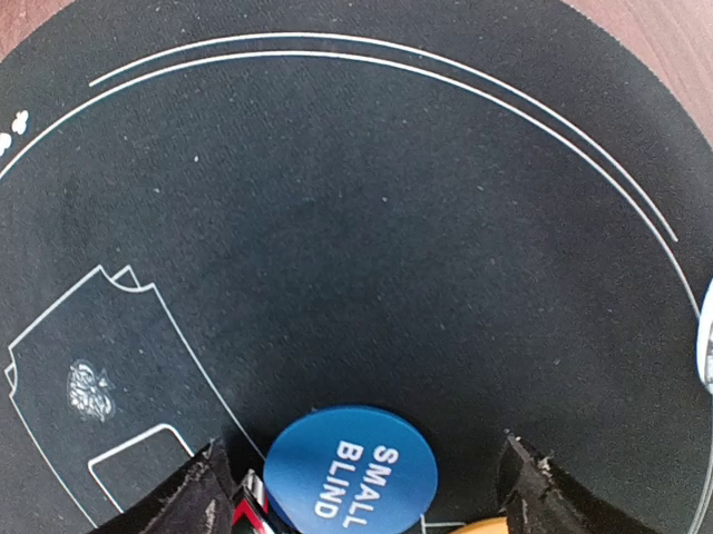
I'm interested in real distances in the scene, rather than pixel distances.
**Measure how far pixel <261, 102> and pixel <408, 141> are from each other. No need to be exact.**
Approx. 41 millimetres.

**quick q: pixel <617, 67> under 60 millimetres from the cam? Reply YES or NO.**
NO.

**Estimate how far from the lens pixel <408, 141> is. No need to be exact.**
Approx. 95 millimetres.

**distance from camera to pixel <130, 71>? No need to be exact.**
Approx. 92 millimetres.

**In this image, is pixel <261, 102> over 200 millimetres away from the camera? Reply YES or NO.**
NO.

